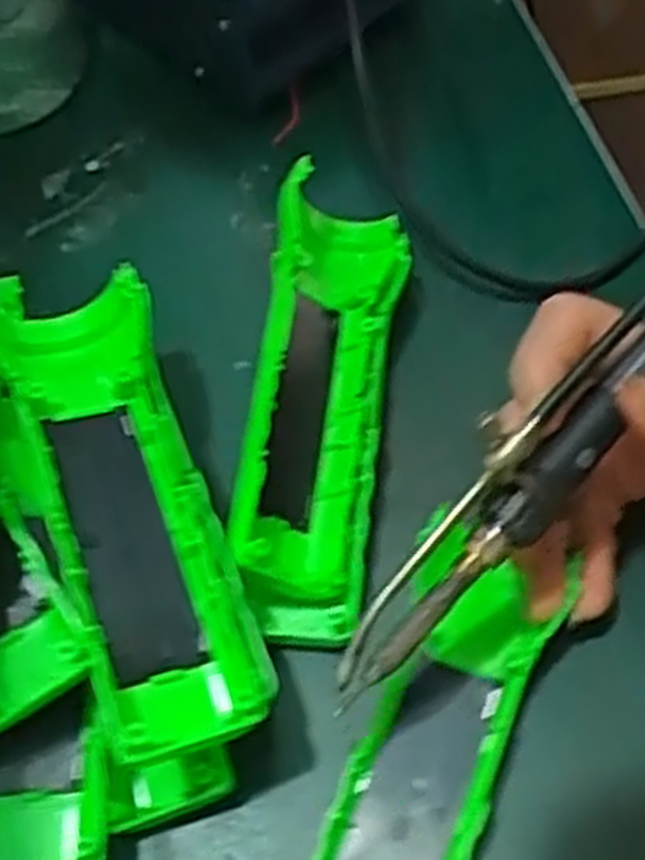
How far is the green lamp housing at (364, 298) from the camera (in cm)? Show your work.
Edge pixels: (346, 220), (284, 644)
True size ≈ 15.5 cm
Size in pixels = √((346 - 284)² + (644 - 220)²) = 429 px
Focal length ≈ 1060 px
Distance from the camera = focal length × true size / size in pixels = 1060 × 15.5 / 429 = 38.3 cm
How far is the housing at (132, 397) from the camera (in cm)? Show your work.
Edge pixels: (62, 314), (208, 745)
True size ≈ 14.3 cm
Size in pixels = √((208 - 62)² + (745 - 314)²) = 455 px
Distance from the camera = focal length × true size / size in pixels = 1060 × 14.3 / 455 = 33.3 cm
